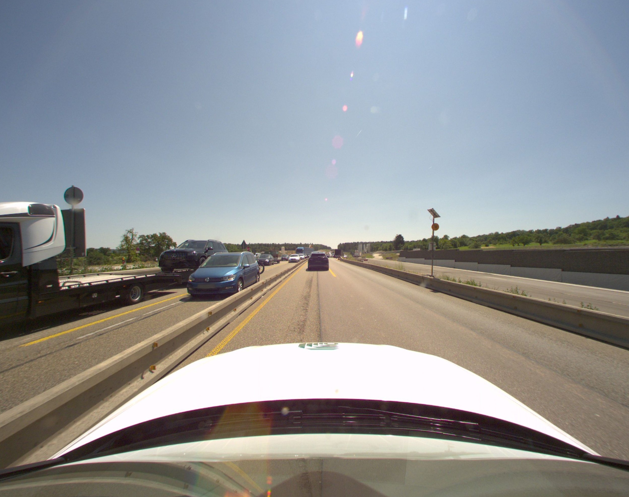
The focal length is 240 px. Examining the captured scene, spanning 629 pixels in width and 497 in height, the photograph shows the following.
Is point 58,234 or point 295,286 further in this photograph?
point 295,286

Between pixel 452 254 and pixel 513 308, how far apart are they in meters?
72.4

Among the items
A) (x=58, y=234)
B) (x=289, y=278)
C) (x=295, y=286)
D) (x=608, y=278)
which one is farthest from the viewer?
(x=608, y=278)

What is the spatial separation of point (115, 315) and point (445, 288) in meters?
10.9

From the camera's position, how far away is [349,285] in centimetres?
1144

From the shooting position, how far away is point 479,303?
24.8 feet

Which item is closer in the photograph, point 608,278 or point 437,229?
point 437,229

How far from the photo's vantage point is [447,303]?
7.47 m

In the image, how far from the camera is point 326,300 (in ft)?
25.3

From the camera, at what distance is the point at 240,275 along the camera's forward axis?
9192mm

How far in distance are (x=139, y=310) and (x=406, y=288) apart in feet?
32.0

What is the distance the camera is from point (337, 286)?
434 inches

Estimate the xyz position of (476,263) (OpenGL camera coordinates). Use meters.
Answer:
(38.81, -3.59, -58.71)

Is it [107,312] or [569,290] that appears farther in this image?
[569,290]

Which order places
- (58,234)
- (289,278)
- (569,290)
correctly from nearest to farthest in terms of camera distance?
(58,234) → (289,278) → (569,290)

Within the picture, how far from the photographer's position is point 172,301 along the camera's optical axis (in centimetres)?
829

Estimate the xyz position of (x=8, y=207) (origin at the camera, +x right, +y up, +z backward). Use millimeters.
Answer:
(-6471, 852, -5206)

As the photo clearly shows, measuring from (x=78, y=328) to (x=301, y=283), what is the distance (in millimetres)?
8331

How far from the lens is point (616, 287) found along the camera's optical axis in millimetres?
30588

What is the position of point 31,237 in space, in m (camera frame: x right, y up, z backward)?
(-5.94, 0.23, -5.17)

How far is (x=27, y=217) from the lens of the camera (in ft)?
16.2

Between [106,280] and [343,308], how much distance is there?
23.3 ft

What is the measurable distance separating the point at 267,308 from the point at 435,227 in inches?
354
